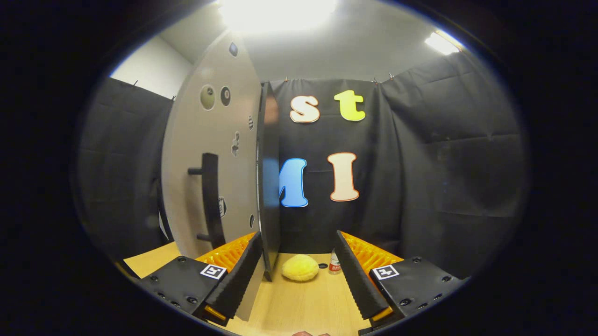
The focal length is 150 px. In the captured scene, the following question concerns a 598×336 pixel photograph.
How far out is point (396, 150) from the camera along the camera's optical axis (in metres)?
0.747

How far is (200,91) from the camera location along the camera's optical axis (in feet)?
0.468

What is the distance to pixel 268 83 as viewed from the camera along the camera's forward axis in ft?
1.455

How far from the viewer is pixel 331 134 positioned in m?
0.813

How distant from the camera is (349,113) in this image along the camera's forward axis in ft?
2.671

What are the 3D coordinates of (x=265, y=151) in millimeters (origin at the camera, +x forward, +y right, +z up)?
(475, -119, 83)

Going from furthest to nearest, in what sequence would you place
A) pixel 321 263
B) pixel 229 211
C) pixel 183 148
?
pixel 321 263 > pixel 229 211 > pixel 183 148

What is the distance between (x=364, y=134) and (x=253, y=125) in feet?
2.094

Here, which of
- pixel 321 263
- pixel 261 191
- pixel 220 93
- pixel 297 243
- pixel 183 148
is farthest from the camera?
pixel 297 243

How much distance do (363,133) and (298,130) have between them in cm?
36.8

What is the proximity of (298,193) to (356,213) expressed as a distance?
34.0cm

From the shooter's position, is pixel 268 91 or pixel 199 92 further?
pixel 268 91

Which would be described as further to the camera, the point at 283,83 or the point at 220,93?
the point at 283,83

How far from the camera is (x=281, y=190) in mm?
808

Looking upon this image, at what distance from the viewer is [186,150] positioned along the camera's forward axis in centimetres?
14.2

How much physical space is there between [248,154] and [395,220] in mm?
831

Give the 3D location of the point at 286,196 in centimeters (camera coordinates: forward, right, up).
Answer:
(80.5, -8.9, -13.5)

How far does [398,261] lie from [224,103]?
0.337 metres

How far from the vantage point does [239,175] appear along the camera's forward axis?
31.9 cm

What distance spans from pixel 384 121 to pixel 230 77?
85.4 cm

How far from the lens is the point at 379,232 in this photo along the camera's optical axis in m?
0.734

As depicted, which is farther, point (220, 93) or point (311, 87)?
point (311, 87)

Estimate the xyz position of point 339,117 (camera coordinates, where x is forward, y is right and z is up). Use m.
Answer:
(0.816, 0.214, 0.375)
